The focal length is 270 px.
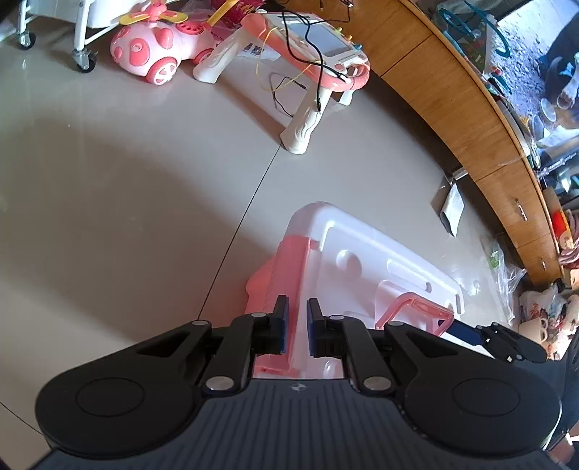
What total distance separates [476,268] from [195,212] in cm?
95.6

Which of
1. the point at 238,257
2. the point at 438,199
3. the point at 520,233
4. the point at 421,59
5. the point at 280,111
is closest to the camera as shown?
the point at 238,257

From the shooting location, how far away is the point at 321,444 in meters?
0.041

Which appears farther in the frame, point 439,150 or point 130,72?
point 439,150

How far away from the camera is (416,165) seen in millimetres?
804

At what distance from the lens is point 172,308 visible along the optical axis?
282 mm

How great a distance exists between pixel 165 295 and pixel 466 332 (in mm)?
347

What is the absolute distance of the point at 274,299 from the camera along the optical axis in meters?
0.188

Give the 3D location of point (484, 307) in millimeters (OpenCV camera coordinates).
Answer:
(686, 244, 788)

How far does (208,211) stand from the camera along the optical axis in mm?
351

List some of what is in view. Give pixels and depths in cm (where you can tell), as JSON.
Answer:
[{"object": "latch", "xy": [290, 275], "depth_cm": 19.5}, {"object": "handle", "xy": [416, 311]}]

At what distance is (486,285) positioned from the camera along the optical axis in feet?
2.828

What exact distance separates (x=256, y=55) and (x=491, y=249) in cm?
124.6

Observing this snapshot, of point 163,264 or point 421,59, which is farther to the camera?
point 421,59

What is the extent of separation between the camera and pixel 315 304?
12.9 cm

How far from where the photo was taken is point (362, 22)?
1.730 feet

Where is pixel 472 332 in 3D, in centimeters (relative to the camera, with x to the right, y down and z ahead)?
(19.4, 10.2, 23.8)

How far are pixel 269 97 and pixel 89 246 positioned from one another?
0.448 m
